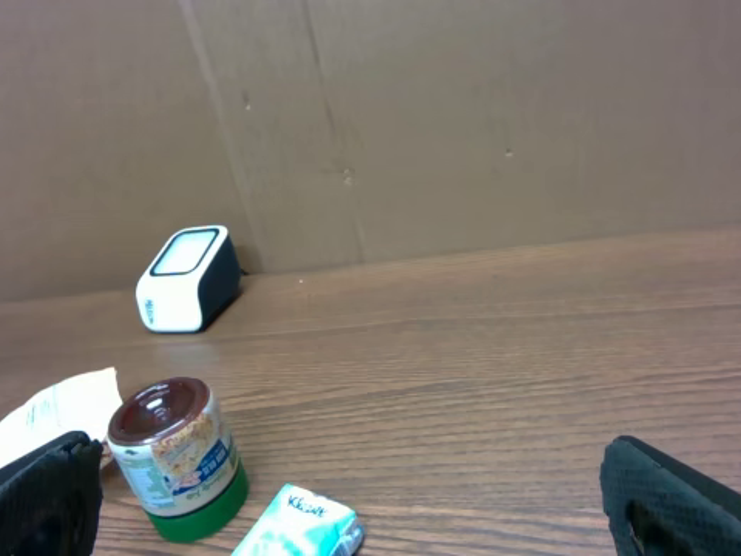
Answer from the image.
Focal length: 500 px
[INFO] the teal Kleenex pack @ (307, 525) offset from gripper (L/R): left: 0.031 m
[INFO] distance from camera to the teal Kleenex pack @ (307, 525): 0.278 m
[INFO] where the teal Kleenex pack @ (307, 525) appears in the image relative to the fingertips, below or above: below
